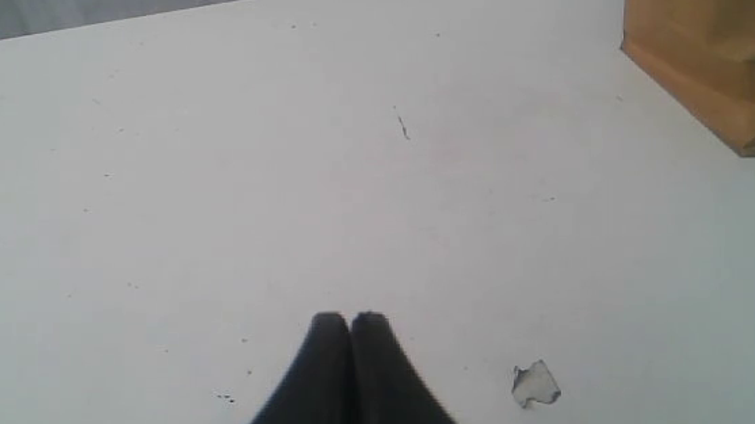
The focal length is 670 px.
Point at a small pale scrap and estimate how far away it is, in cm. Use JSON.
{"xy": [536, 384], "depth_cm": 29.4}
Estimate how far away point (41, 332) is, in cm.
35.1
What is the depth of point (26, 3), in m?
0.74
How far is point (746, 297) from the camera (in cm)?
31.9
